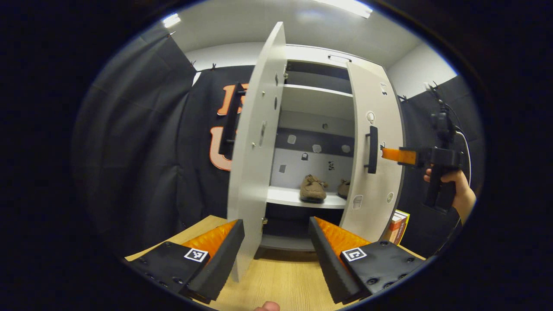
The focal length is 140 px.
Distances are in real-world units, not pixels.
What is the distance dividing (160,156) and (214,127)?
43.2 centimetres

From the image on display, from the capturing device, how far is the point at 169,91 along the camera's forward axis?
0.596 meters

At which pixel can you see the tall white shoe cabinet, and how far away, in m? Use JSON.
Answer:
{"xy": [319, 56], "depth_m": 0.449}

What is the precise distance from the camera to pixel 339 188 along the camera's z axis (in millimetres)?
547

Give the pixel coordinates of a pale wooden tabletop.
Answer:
(281,280)

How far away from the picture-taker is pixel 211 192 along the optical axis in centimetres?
88.5

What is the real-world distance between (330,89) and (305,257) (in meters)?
0.988

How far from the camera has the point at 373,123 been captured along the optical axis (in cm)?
35.0

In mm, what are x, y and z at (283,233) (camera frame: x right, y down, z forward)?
(32, 359, 495)

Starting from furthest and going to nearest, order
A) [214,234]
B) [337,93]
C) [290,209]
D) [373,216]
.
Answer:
[290,209]
[337,93]
[373,216]
[214,234]

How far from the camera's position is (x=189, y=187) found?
0.824m

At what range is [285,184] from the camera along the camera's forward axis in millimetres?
720

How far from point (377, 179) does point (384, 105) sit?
311 millimetres

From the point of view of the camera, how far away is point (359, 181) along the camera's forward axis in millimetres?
339

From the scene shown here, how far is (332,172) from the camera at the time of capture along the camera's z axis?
701 mm

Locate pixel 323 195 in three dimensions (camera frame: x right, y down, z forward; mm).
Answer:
(157, 141, 418)

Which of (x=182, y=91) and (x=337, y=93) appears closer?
(x=337, y=93)

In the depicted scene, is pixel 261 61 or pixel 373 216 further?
pixel 373 216

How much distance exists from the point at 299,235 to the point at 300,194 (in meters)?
0.227
